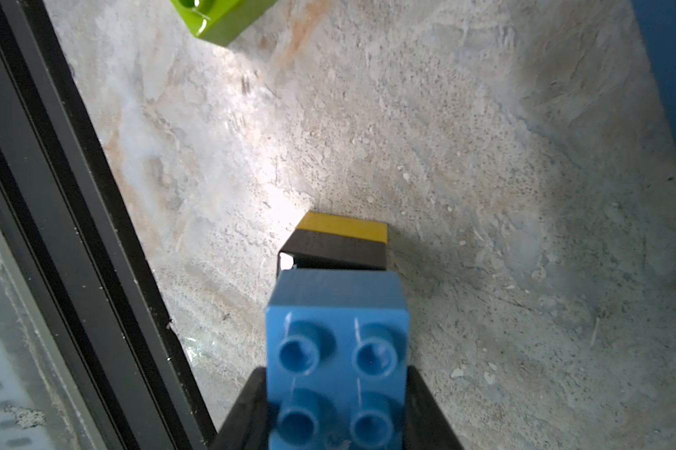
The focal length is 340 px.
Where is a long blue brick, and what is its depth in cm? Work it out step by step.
Pixel: (338, 319)
Edges: (267, 381), (405, 381)
Apparent span = 405 − 267 = 138 px
Physical span ≈ 3.2 cm
Distance from the camera = focal length × physical span / apparent span = 340 × 3.2 / 138 = 7.9 cm
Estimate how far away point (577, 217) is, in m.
0.118
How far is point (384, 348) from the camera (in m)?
0.077
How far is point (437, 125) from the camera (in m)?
0.117
